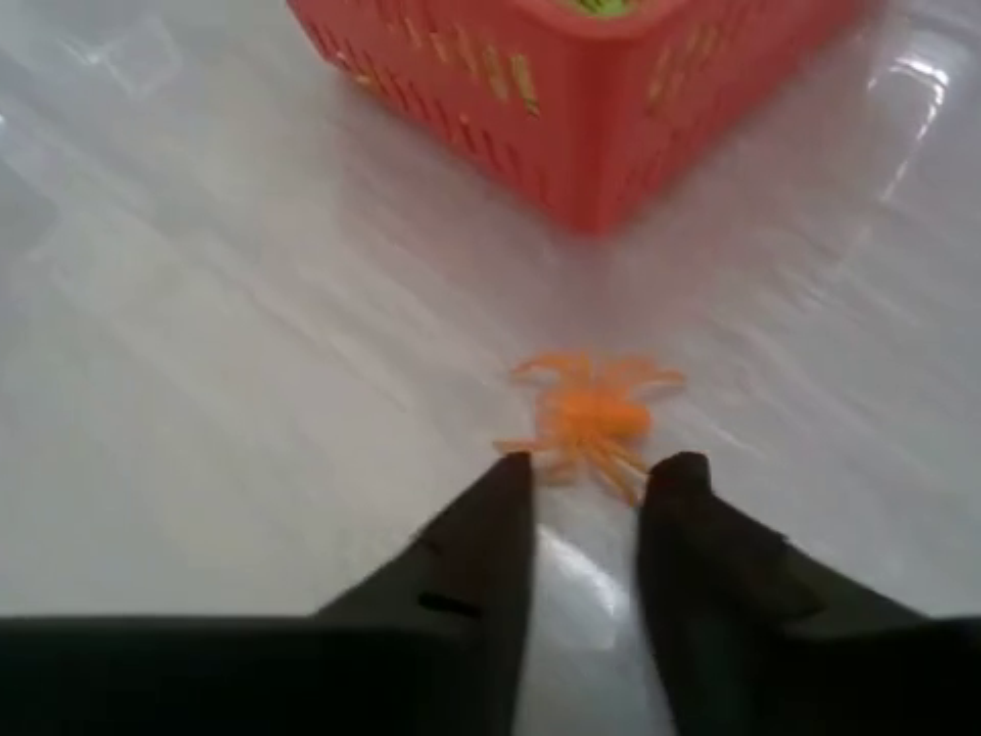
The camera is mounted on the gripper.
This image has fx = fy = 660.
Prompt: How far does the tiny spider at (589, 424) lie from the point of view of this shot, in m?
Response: 0.116m

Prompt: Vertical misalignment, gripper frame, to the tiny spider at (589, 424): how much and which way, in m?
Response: up: 0.006m

